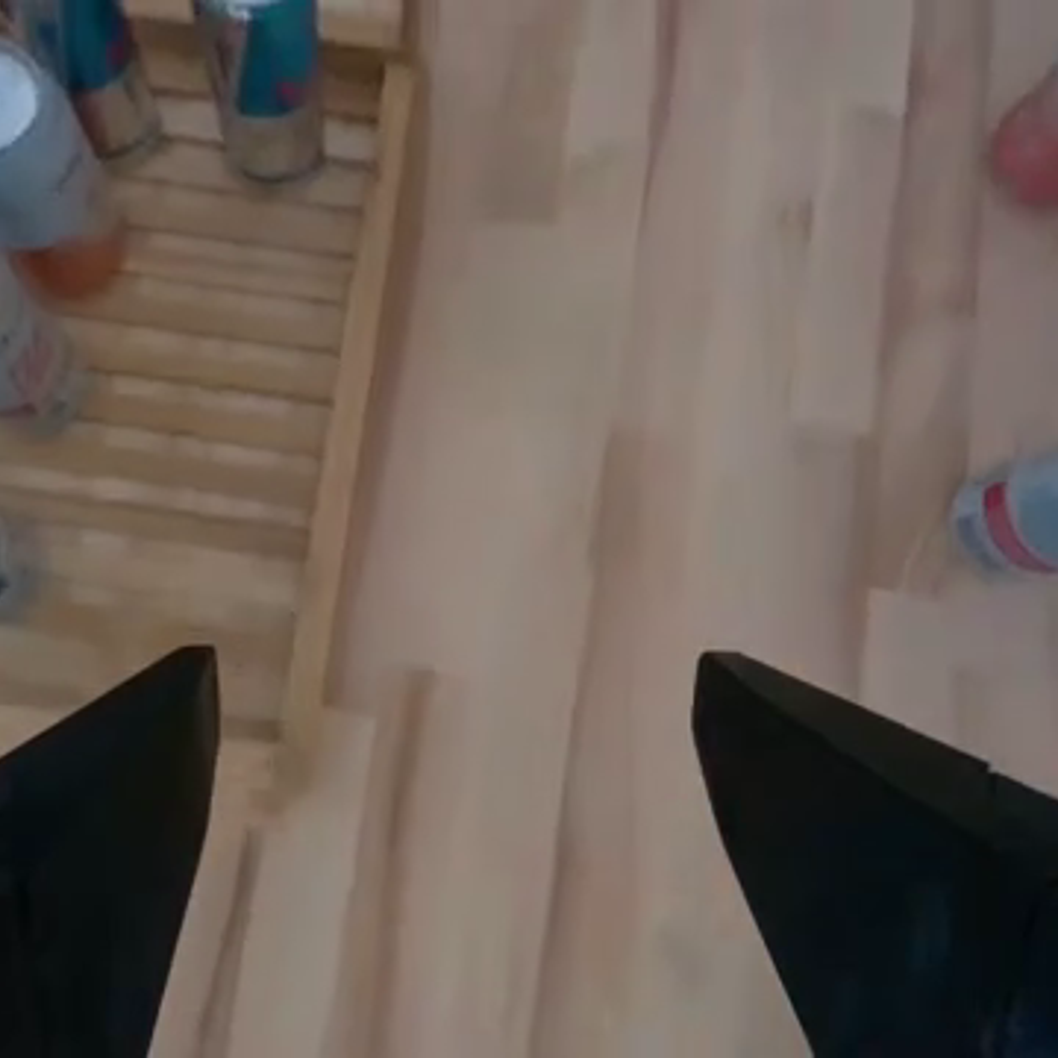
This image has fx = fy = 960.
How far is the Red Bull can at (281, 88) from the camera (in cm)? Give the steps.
Physical span ≈ 4.7 cm
Opposite edges: (216, 92), (319, 87)
Span in the image = √((319 - 216)² + (92 - 87)²) = 103 px
Depth = focal length · physical span / span in the image = 960 · 4.7 / 103 = 43.8 cm
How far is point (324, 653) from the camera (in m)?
0.452
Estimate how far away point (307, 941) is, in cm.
43.9
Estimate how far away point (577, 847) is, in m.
0.451
